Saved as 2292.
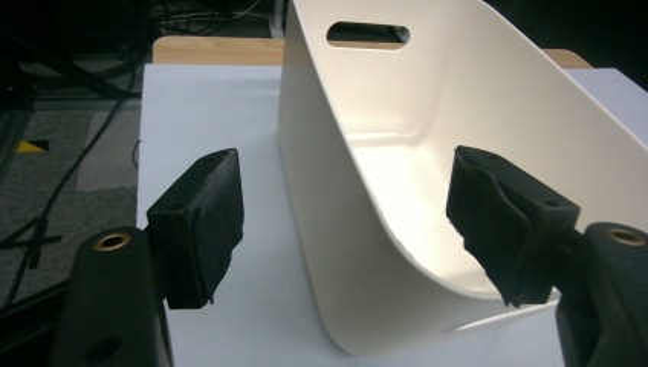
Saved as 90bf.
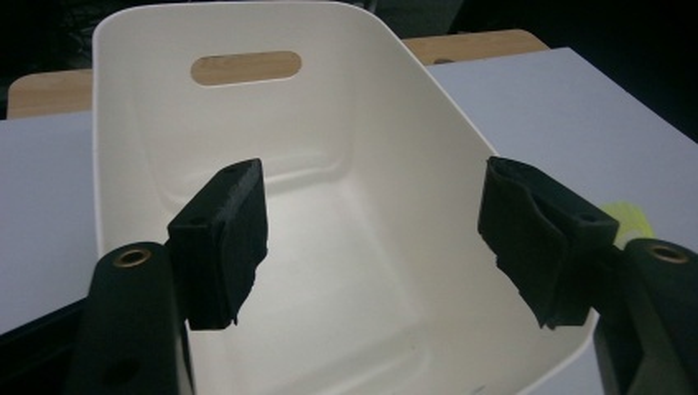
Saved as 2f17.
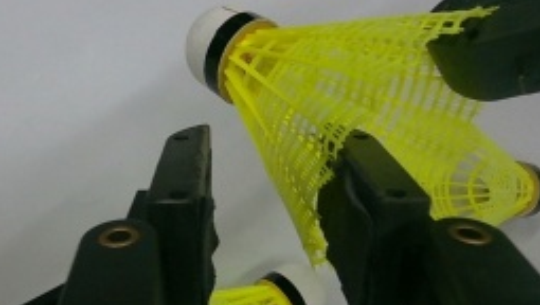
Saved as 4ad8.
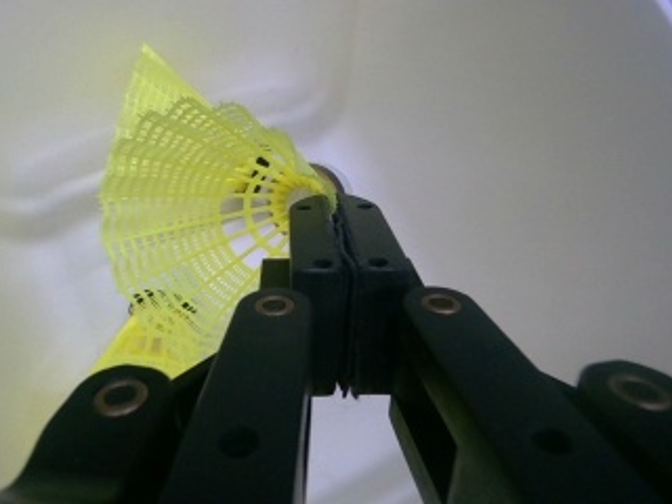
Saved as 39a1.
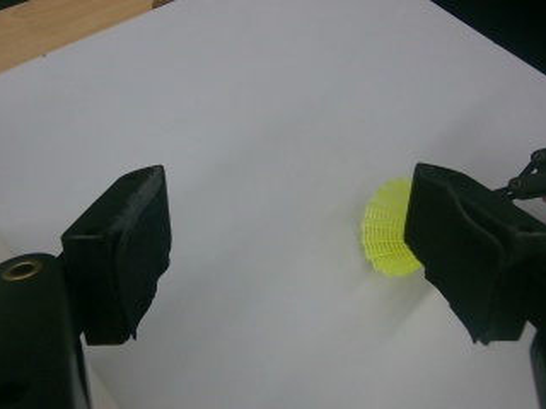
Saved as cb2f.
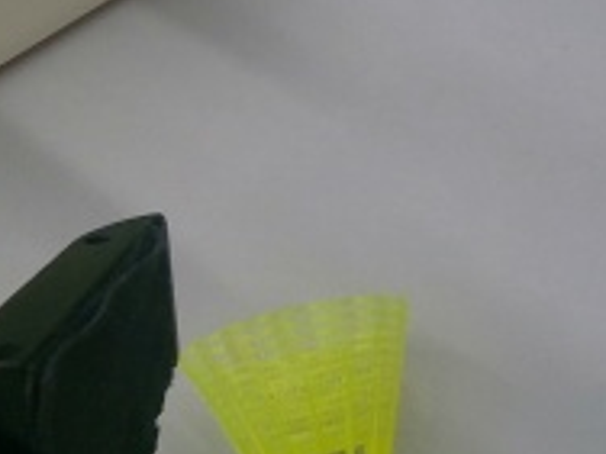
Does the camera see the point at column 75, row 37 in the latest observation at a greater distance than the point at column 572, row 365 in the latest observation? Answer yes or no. Yes.
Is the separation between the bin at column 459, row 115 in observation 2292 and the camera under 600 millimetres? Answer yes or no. Yes.
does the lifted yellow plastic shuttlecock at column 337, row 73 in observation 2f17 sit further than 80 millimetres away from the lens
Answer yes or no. Yes.
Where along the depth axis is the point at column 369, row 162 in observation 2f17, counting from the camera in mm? Roughly 89 millimetres.
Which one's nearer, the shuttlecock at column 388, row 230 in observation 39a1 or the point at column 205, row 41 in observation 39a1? The shuttlecock at column 388, row 230 in observation 39a1.
